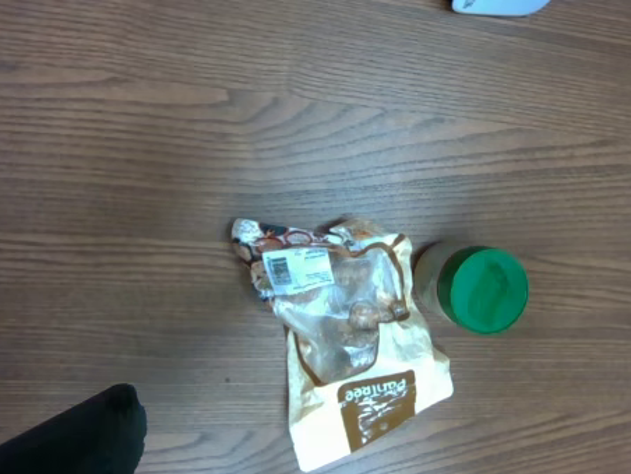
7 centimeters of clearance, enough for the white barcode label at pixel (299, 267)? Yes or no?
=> yes
